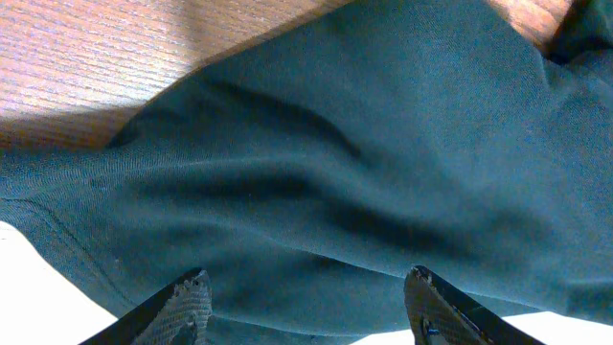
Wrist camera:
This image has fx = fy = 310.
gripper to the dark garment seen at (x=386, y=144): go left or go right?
right
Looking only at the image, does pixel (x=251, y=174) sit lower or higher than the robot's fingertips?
higher
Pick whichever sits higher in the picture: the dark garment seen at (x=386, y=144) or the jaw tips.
the dark garment seen at (x=386, y=144)
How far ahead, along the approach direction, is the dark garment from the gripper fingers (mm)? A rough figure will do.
~115 millimeters
